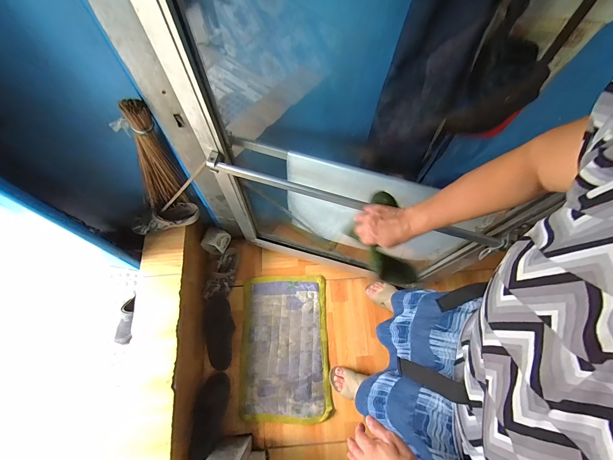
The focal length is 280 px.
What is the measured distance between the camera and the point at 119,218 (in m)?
1.212

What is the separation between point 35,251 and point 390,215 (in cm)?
170.8

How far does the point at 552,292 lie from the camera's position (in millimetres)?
230

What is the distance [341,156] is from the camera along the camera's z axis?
93.7 cm

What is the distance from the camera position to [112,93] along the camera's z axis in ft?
2.245

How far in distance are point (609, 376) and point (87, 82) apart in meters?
0.959

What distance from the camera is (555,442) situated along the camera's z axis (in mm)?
200

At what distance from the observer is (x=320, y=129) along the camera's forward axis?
0.889 meters

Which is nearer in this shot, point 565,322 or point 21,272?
point 565,322

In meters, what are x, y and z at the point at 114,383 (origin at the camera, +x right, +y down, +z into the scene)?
(-0.747, 0.597, 1.095)

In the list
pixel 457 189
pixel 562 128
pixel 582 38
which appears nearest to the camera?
pixel 562 128

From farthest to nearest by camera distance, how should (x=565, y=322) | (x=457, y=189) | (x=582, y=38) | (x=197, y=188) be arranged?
(x=197, y=188), (x=582, y=38), (x=457, y=189), (x=565, y=322)

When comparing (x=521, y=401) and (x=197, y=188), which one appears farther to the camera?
(x=197, y=188)

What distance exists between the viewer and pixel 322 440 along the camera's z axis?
107.2 centimetres

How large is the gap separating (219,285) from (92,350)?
1.781 feet

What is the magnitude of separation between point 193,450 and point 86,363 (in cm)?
54.6

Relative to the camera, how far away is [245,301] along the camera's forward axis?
1257 mm

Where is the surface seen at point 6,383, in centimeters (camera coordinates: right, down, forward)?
(-121.9, 62.3, 114.1)

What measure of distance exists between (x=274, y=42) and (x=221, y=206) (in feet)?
3.529

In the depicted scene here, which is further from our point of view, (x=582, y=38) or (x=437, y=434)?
(x=582, y=38)

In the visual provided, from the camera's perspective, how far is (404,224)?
51.5 cm

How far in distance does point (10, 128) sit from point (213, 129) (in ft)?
2.044

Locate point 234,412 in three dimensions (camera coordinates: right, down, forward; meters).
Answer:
(-0.277, 0.701, 1.084)
